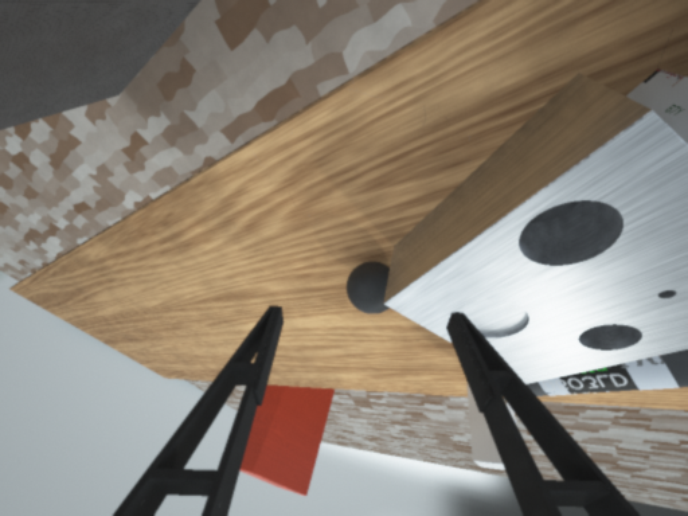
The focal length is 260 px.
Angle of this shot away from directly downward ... 46 degrees
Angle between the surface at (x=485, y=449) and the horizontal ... 90 degrees
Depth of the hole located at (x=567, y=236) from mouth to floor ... 1.8 in
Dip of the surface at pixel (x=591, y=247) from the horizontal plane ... 90 degrees
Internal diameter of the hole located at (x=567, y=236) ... 1.8 in
